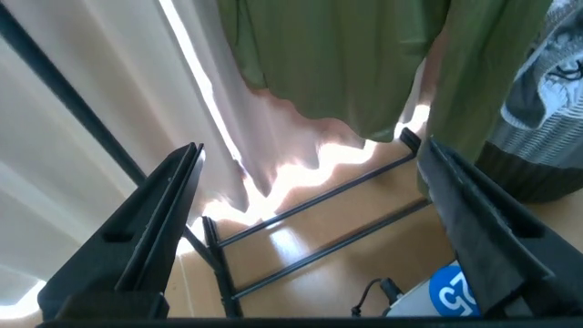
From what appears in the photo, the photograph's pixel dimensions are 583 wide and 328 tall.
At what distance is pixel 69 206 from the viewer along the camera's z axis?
704 millimetres

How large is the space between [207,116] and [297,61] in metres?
0.25

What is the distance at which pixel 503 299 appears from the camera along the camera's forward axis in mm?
99

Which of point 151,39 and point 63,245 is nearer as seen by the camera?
point 151,39

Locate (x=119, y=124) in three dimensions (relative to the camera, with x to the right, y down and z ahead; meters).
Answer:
(-0.360, -0.084, 0.634)

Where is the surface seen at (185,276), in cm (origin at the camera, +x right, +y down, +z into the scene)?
(-30.6, 33.4, 88.2)

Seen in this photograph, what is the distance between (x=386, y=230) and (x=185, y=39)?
2.317 feet

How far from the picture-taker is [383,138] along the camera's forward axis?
0.58 meters

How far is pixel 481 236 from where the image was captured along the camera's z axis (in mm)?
112

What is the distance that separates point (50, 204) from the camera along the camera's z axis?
680 millimetres

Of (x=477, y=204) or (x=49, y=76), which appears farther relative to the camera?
(x=49, y=76)

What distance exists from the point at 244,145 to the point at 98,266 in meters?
0.69

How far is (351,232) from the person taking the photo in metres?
0.87

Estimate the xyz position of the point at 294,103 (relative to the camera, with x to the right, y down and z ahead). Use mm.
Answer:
(12, -127, 629)

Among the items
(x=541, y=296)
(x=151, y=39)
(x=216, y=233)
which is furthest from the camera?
(x=216, y=233)

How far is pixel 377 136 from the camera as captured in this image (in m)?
0.57

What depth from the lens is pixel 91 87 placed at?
1.836ft

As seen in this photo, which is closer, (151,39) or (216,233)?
(151,39)

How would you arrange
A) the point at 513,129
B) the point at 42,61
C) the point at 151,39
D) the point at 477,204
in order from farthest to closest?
the point at 513,129, the point at 151,39, the point at 42,61, the point at 477,204

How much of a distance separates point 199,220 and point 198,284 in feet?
0.64

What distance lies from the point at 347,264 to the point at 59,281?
2.652 ft

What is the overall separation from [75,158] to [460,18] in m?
0.75

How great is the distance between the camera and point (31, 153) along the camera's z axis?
587 millimetres
